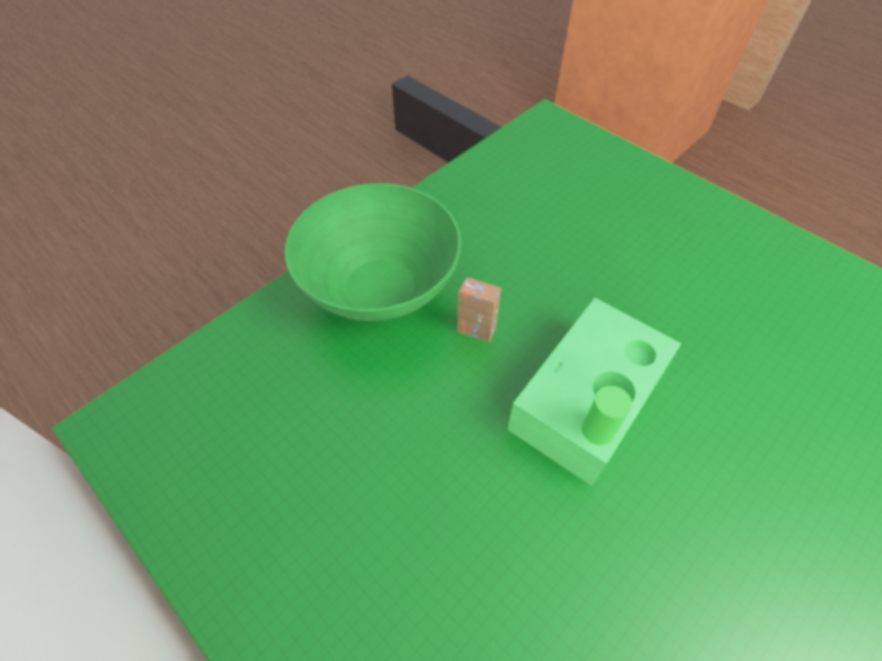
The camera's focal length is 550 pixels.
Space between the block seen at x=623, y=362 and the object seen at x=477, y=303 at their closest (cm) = 9
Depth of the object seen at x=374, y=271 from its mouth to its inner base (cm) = 9
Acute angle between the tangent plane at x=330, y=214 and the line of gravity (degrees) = 23
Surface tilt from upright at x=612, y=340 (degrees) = 90
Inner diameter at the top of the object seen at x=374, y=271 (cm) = 23
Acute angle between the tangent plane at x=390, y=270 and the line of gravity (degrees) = 90
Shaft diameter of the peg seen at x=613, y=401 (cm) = 4
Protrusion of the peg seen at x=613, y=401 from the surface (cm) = 7
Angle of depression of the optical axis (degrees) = 55
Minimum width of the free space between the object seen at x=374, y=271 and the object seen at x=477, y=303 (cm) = 2
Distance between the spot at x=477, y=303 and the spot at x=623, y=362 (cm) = 19
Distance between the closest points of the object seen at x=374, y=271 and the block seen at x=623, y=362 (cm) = 16
